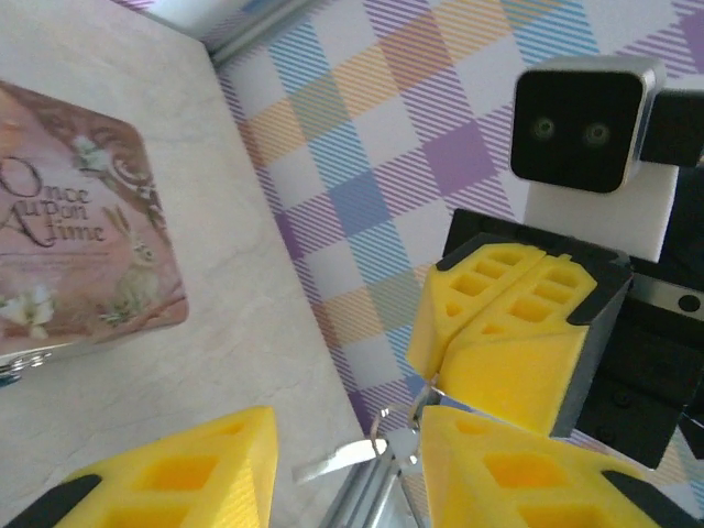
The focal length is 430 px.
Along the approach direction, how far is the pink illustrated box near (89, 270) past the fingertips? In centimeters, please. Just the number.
18.9

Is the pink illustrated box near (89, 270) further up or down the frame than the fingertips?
up

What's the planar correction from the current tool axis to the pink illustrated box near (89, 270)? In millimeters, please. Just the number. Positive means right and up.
[-172, -56]

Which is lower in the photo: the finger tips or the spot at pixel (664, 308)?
the finger tips

